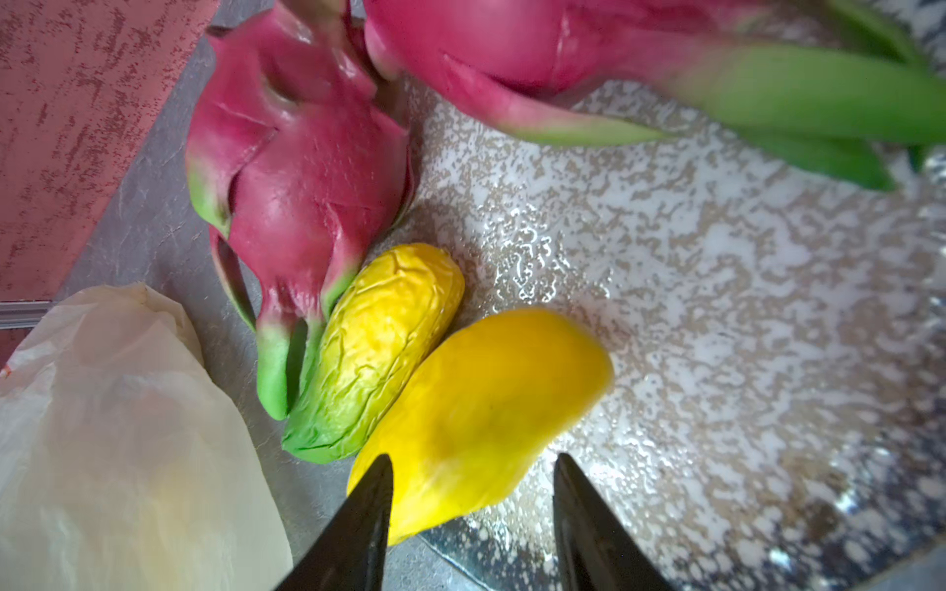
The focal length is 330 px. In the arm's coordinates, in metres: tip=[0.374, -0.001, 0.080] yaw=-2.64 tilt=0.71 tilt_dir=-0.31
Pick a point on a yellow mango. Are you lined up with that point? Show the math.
Yellow mango: pixel (486, 409)
Spot straight below the gripper: (489, 460)
Offset right in the image: about -0.001 m
Offset up in the image: about 0.014 m
Image right, in the arm's axes = (cos(yaw), sin(yaw)) = (cos(-2.64), sin(-2.64)) = (-0.877, -0.481)
Image up, in the arm's axes = (-sin(yaw), cos(yaw)) = (0.481, -0.877)
Move = offset right * image right + offset up * image up = -0.001 * (-0.877, -0.481) + 0.014 * (0.481, -0.877) = (0.008, -0.012) m
Target = tip + move = (0.374, -0.001) + (0.008, -0.012) = (0.382, -0.013) m
Length of the move = sqrt(0.008^2 + (-0.012)^2) = 0.014 m
Lined up (within 0.02 m)? 0.014 < 0.02, so yes
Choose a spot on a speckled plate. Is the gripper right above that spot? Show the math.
Speckled plate: pixel (717, 306)
Spot straight below the gripper: (489, 460)
Offset right in the image: about 0.065 m
Offset up in the image: about 0.045 m
Image right, in the arm's axes = (cos(yaw), sin(yaw)) = (cos(-2.64), sin(-2.64)) = (-0.877, -0.481)
Image up, in the arm's axes = (-sin(yaw), cos(yaw)) = (0.481, -0.877)
Move = offset right * image right + offset up * image up = 0.065 * (-0.877, -0.481) + 0.045 * (0.481, -0.877) = (-0.035, -0.071) m
Target = tip + move = (0.374, -0.001) + (-0.035, -0.071) = (0.339, -0.072) m
Length of the move = sqrt((-0.035)^2 + (-0.071)^2) = 0.079 m
Lined up (within 0.02 m)? 0.079 >= 0.02, so no
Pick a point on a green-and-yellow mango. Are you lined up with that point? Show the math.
Green-and-yellow mango: pixel (374, 353)
Spot straight below the gripper: (489, 460)
Offset right in the image: about -0.055 m
Offset up in the image: about 0.027 m
Image right, in the arm's axes = (cos(yaw), sin(yaw)) = (cos(-2.64), sin(-2.64)) = (-0.877, -0.481)
Image up, in the arm's axes = (-sin(yaw), cos(yaw)) = (0.481, -0.877)
Move = offset right * image right + offset up * image up = -0.055 * (-0.877, -0.481) + 0.027 * (0.481, -0.877) = (0.061, 0.003) m
Target = tip + move = (0.374, -0.001) + (0.061, 0.003) = (0.435, 0.002) m
Length of the move = sqrt(0.061^2 + 0.003^2) = 0.061 m
Lined up (within 0.02 m)? 0.061 >= 0.02, so no
